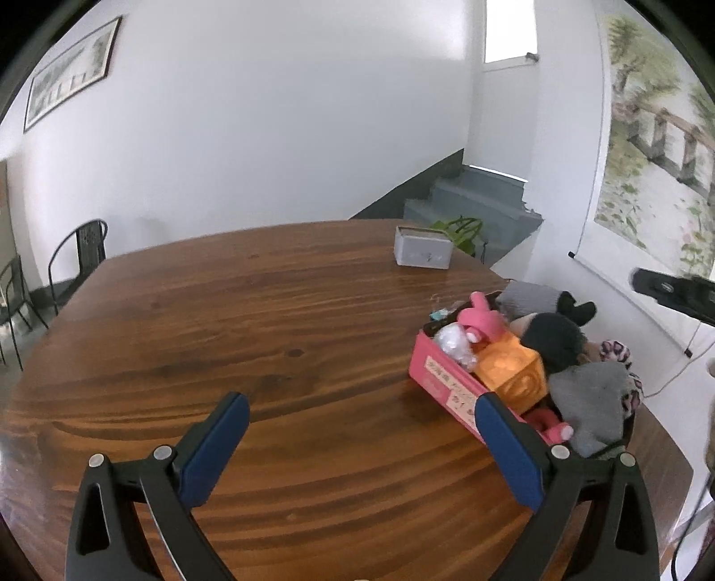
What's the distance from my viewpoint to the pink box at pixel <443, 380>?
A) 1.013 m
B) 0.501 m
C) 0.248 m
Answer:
C)
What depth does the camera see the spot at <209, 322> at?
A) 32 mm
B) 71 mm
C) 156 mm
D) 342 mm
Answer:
D)
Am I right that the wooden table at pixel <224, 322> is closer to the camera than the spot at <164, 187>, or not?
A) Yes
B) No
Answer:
A)
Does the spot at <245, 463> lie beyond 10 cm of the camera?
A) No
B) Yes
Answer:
B)
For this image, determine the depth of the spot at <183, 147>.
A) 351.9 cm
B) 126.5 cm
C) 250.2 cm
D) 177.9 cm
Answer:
B)
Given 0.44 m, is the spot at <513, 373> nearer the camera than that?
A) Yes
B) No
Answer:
A)
